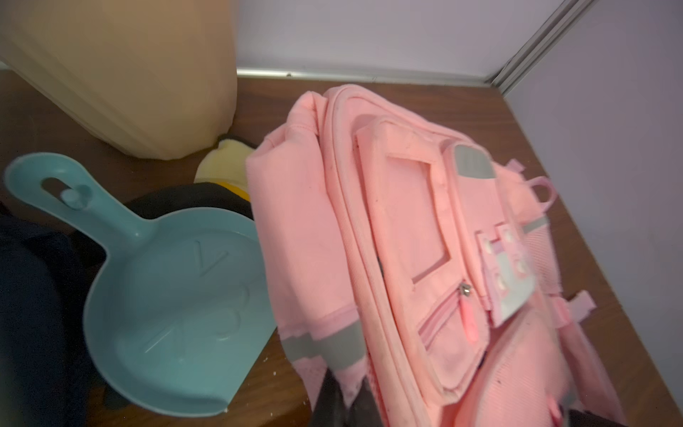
Check: the point at (x=209, y=376) nearer than 9.4 centimeters to camera? (Y/N)
N

Which is closer to the camera if you compare the point at (x=547, y=48) and the point at (x=379, y=97)?
The point at (x=379, y=97)

I want to know how far the point at (x=345, y=213) is from the camera.
11.1 centimeters

what depth is the point at (x=319, y=128) at
13.0 centimeters

how far is it the point at (x=424, y=329) to the point at (x=529, y=195)
30.4 centimeters

Can you tell how far the point at (x=529, y=195) is from the camera?
33.8 centimeters

